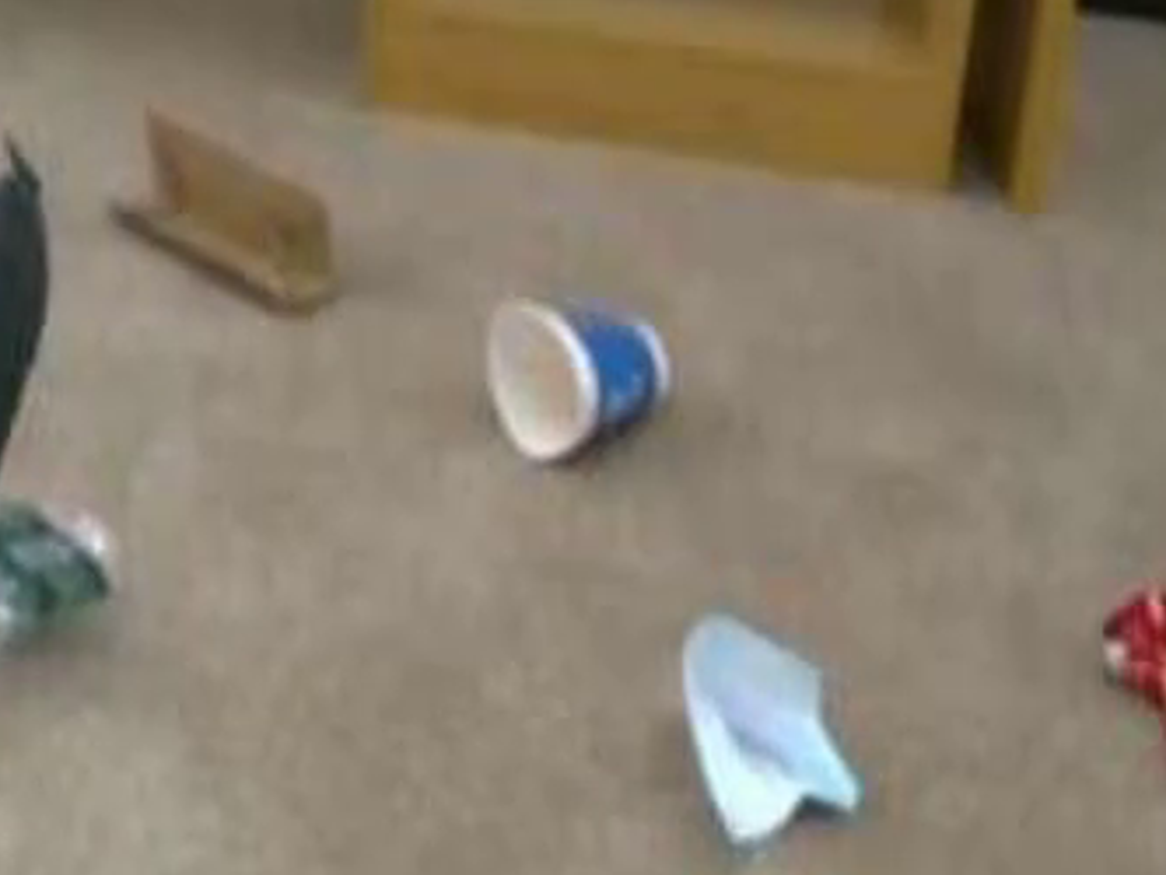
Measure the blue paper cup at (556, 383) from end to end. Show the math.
Actual size ≈ 13.1 cm
Endpoints: (488, 383), (670, 383)
Size in the image = 670 - 488 = 182 px
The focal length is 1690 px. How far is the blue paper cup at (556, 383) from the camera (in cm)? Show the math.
Distance = focal length · actual size / size in the image = 1690 · 13.1 / 182 = 121.6 cm
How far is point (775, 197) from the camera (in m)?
1.599
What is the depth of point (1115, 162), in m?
1.787
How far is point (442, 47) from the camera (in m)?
1.622
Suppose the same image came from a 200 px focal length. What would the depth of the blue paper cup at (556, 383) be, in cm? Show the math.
Distance = focal length · actual size / size in the image = 200 · 13.1 / 182 = 14.4 cm
